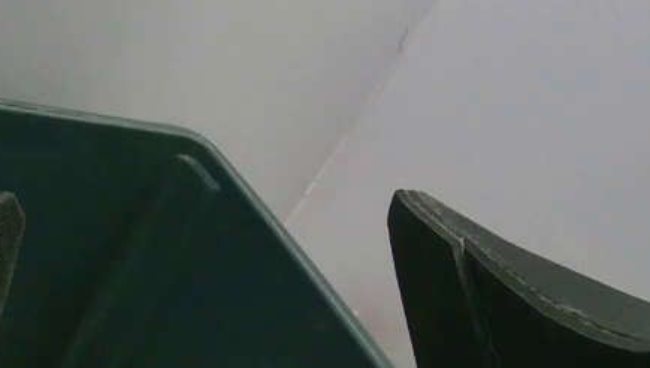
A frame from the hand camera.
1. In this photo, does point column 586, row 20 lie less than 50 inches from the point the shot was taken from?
Yes
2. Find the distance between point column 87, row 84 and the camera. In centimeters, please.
Around 42.9 centimeters.
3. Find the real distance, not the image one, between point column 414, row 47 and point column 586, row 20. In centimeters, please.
20.3 centimeters
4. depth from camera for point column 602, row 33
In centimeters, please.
Depth: 75.9 centimeters.
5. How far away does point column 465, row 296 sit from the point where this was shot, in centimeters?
The camera is 11.1 centimeters from point column 465, row 296.
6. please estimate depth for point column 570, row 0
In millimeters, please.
It's about 768 millimeters away.
